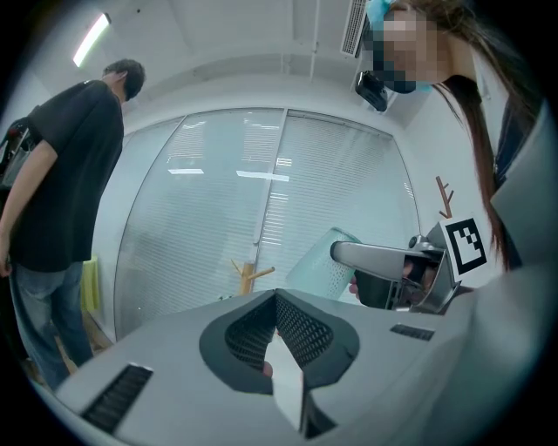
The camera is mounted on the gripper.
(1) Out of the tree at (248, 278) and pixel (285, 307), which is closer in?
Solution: Pixel (285, 307)
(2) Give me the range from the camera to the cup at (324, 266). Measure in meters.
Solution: 0.151 meters
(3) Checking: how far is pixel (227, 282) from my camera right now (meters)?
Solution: 0.602 meters
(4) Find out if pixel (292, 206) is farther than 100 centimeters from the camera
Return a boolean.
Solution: False
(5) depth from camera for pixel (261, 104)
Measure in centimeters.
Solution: 99.9 centimeters
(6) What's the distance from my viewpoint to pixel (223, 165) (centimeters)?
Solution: 80.6 centimeters
